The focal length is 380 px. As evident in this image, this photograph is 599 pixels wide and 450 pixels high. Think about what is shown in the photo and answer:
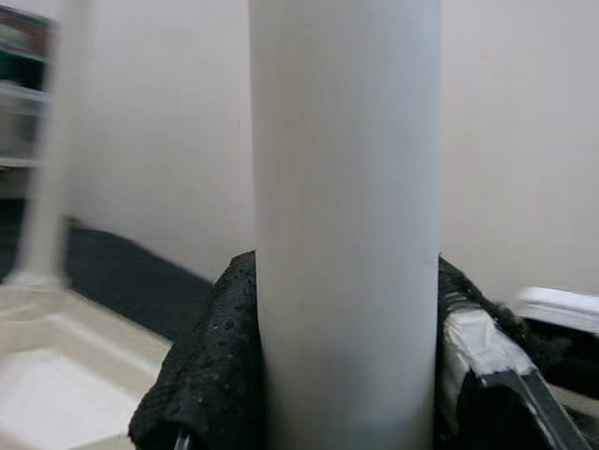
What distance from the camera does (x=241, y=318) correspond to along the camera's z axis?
64mm

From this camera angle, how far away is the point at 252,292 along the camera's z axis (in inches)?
2.73

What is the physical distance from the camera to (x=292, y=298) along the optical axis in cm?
6.0

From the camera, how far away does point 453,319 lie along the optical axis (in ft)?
0.20

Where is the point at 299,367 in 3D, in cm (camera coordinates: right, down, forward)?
(0.0, 2.2, 6.1)

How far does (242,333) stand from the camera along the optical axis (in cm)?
6.1

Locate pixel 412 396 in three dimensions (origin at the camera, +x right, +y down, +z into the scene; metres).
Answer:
(0.018, 0.027, 0.062)

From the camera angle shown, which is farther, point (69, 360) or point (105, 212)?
point (105, 212)

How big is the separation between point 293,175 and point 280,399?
0.04 metres

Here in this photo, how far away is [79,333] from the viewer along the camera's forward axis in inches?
17.48

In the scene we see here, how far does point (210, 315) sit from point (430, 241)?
38 millimetres

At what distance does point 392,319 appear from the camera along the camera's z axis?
0.193ft

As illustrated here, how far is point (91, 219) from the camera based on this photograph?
2.777ft

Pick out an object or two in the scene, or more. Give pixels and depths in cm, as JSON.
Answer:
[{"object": "leg", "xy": [344, 235], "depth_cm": 5.7}]

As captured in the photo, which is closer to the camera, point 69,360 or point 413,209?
point 413,209

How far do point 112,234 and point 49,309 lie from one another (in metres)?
0.42

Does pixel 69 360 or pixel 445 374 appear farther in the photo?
pixel 69 360
